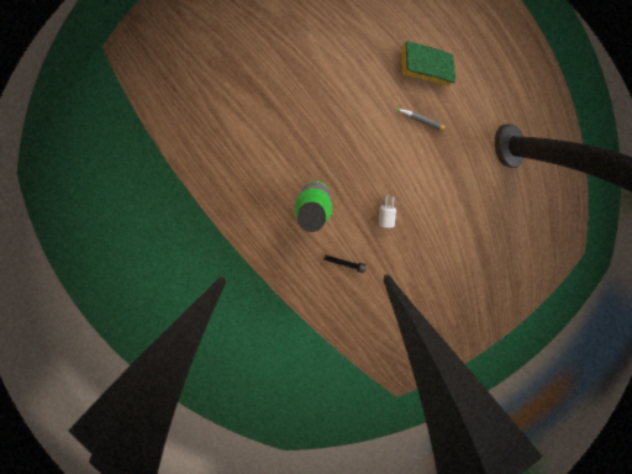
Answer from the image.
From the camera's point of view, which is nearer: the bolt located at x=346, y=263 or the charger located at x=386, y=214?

charger

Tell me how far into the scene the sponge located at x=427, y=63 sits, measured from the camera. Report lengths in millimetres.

224

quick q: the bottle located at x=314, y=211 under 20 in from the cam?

Yep

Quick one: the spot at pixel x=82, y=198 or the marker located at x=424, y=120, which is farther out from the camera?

spot at pixel x=82, y=198

